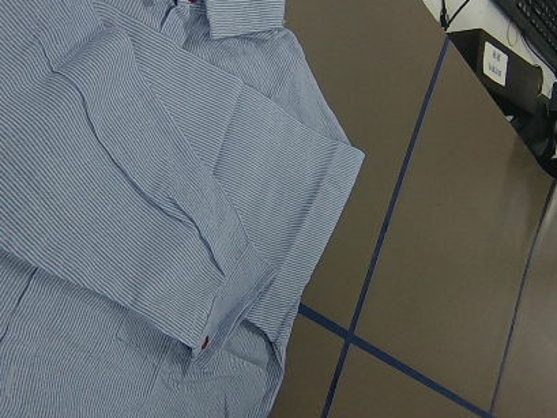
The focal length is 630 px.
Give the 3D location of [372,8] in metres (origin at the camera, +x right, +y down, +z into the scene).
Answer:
(0.103, -0.220, 0.701)

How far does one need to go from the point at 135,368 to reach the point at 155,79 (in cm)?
22.8

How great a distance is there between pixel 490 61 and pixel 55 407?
2.698ft

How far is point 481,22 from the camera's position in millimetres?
1103

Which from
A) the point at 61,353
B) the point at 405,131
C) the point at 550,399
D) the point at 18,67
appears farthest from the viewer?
the point at 550,399

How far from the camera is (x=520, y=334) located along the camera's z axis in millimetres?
1062

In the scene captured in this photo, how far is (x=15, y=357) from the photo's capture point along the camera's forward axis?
0.42 metres

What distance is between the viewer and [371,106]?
713 mm

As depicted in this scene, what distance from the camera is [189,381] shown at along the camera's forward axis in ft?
1.77

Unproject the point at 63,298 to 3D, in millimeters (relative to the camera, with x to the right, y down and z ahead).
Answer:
(-154, 64, 444)

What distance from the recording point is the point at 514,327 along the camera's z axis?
41.03 inches

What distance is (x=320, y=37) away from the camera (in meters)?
0.64

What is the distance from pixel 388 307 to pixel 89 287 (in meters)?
0.42

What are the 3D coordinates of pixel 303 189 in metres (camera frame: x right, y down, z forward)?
(0.024, -0.019, 0.626)

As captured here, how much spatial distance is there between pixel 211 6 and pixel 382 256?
0.37 m

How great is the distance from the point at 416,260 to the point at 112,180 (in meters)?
0.46

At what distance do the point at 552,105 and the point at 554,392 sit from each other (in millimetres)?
522

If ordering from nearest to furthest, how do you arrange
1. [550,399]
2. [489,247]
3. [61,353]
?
[61,353]
[489,247]
[550,399]

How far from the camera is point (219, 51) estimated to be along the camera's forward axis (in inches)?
21.17

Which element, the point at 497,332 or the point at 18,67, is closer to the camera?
the point at 18,67

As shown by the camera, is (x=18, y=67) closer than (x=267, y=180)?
Yes

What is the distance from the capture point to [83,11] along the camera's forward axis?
43.0 cm

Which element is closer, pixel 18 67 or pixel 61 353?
pixel 18 67
